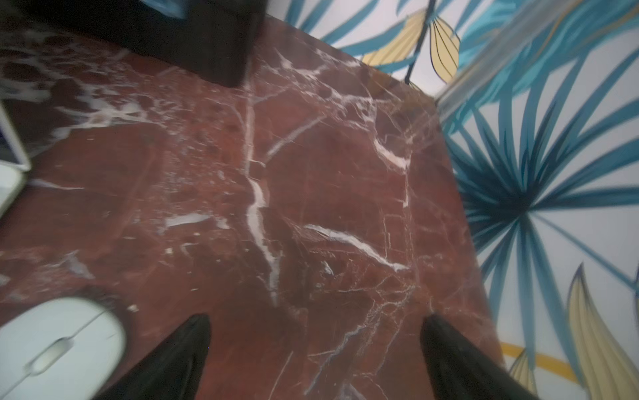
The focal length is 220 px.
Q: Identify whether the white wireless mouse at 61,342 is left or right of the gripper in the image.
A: Going by the photo, left.
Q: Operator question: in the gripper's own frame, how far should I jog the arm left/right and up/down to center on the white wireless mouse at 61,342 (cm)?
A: Go 14.6cm left and 3.9cm down.
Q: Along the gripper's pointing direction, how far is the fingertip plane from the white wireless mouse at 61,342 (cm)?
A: 1.6cm or so.
